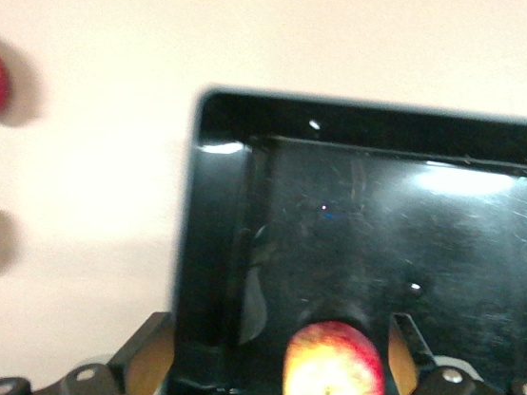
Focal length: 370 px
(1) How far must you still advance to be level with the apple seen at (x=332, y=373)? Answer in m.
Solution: The fingertips would draw even with the apple seen at (x=332, y=373) after a forward move of 0.069 m.
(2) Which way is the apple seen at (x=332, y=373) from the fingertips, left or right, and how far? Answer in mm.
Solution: To be in line with the apple seen at (x=332, y=373), the fingertips should slide 28 mm to the right.
